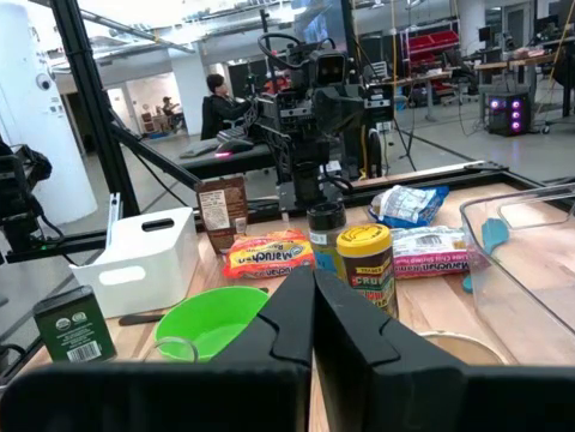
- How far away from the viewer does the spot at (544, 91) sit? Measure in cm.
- 475.7 centimeters or so.
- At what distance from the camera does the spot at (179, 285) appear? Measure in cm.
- 51.4 centimeters.
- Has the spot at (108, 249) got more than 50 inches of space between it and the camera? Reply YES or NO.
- NO
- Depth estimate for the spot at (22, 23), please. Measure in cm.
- 281.2 centimeters or so.
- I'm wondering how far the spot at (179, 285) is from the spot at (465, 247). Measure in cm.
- The distance is about 36.1 centimeters.
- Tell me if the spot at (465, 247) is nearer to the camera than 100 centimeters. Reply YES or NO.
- YES
